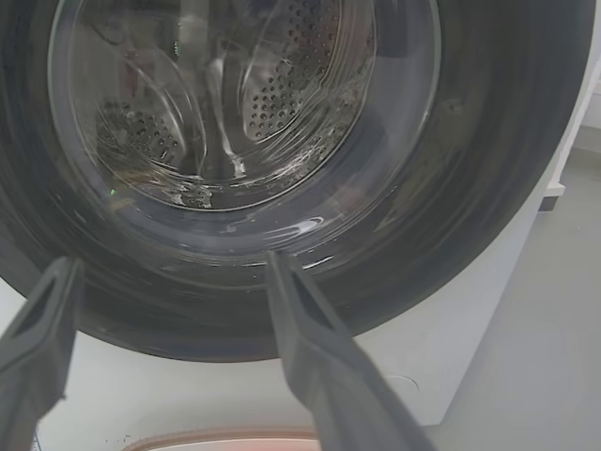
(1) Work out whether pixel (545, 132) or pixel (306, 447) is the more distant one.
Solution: Pixel (306, 447).
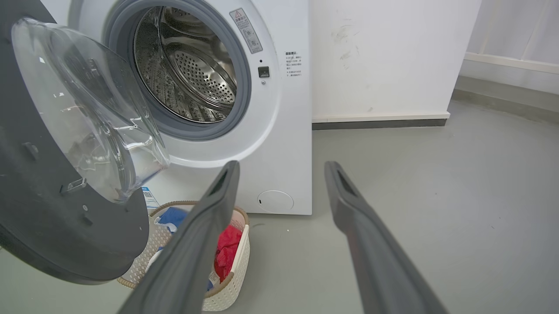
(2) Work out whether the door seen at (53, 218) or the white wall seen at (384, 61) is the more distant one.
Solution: The white wall.
